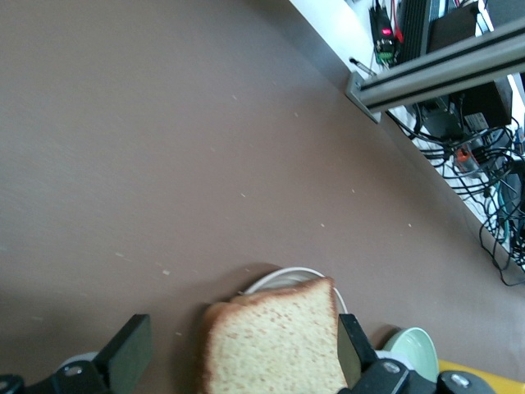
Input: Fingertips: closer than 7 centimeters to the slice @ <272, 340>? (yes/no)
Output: no
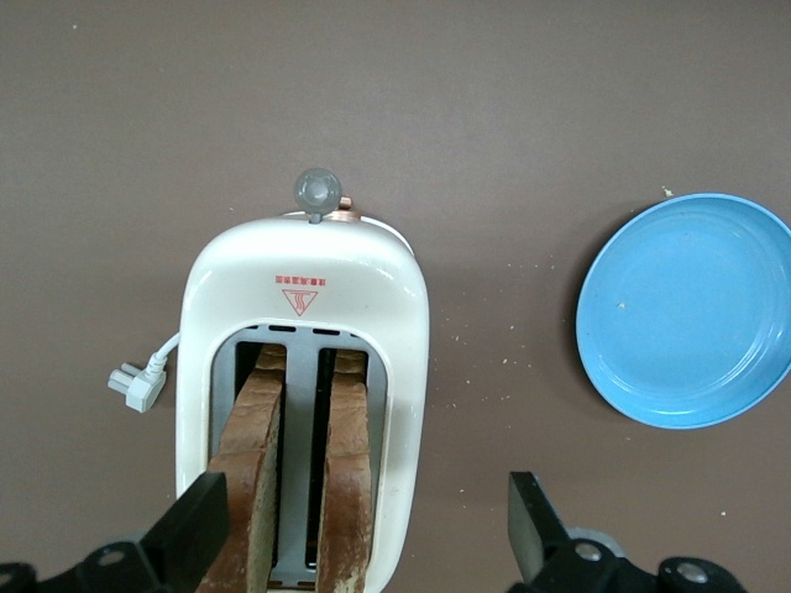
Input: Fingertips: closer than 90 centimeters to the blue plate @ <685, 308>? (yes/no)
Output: yes
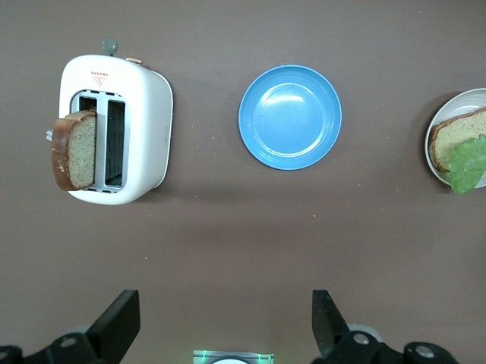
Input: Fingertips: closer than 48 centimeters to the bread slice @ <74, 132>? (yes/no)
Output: yes
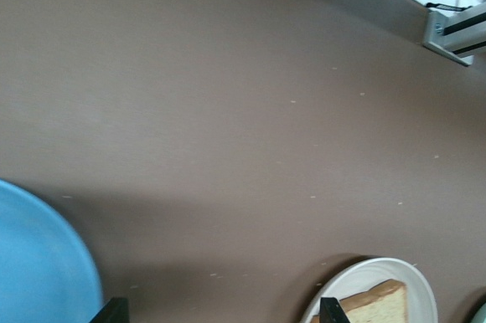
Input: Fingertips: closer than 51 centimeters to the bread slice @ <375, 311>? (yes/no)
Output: yes
